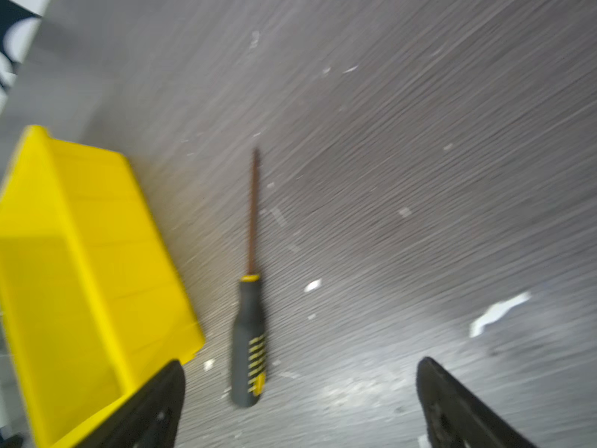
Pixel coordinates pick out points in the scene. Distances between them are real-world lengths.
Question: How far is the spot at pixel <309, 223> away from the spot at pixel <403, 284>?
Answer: 76 mm.

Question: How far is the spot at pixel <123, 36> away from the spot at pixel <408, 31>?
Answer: 308 mm.

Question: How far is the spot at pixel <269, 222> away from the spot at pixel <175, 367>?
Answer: 128 mm.

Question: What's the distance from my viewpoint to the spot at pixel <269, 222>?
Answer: 205 mm.

